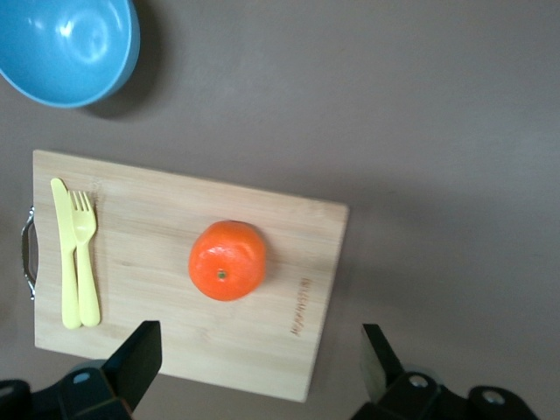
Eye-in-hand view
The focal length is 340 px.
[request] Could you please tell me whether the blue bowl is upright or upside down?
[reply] Upright
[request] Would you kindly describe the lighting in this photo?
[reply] The lighting is fairly soft and somewhat dim, with gentle shadows on the grey surface.
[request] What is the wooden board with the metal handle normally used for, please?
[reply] Cutting or serving food
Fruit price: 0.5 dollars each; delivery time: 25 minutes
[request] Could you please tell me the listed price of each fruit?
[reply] 0.5 dollars
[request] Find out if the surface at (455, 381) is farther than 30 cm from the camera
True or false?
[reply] true
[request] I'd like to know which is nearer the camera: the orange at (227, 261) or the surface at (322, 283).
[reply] the orange at (227, 261)
